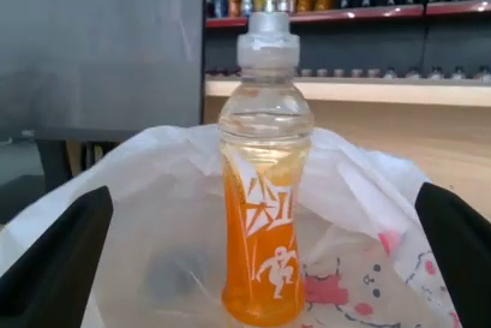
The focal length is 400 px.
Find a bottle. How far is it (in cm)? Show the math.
Pixel: (265, 118)
Edges: (222, 172), (301, 172)
Size in pixels = 301 − 222 = 79 px
Real size ≈ 5.7 cm
Distance from the camera = focal length × real size / size in pixels = 400 × 5.7 / 79 = 28.9 cm
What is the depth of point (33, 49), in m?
0.577
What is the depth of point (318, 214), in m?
0.376
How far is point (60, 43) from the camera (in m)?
0.564
